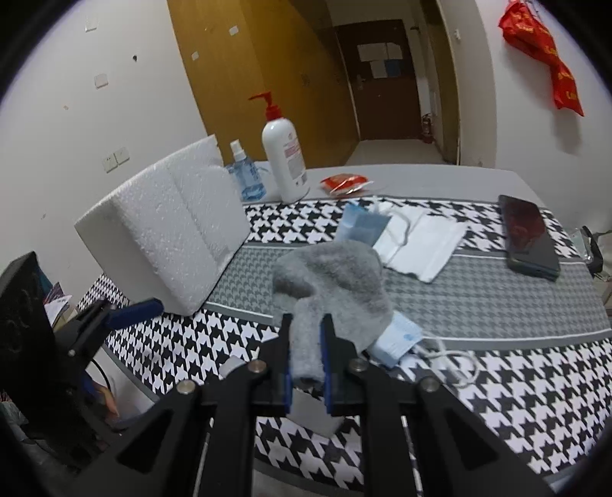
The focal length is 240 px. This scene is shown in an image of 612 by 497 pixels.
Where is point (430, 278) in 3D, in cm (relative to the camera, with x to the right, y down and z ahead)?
(11.8, 1.7, 20.1)

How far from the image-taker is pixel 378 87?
2.693 m

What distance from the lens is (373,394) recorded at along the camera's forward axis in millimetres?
63

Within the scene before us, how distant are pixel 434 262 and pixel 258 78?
1453 millimetres

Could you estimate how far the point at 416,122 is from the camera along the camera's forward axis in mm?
2863

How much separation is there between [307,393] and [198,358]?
11.7 centimetres

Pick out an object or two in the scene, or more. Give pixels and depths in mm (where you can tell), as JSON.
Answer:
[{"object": "blue face mask", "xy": [398, 340]}, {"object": "white mask", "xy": [421, 241], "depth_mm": 243}, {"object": "small spray bottle", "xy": [247, 176], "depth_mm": 432}, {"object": "pump bottle", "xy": [285, 153], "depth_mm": 345}, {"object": "big white foam block", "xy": [172, 226], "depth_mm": 210}, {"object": "grey sock", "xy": [329, 283], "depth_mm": 127}]

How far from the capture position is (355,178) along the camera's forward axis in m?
0.358

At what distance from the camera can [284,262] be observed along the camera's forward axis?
0.135 meters

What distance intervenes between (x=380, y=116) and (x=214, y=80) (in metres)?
2.778

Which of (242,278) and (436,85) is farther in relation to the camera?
(436,85)

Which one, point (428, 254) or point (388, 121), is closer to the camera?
point (428, 254)

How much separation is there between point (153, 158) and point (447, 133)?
2.751 m

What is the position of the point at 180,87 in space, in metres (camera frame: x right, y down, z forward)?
(-0.873, -1.197, 1.118)

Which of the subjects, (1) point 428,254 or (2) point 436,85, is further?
(2) point 436,85

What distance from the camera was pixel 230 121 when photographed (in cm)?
134.2

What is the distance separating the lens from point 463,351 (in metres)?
0.143

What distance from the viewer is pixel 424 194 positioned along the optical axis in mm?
327
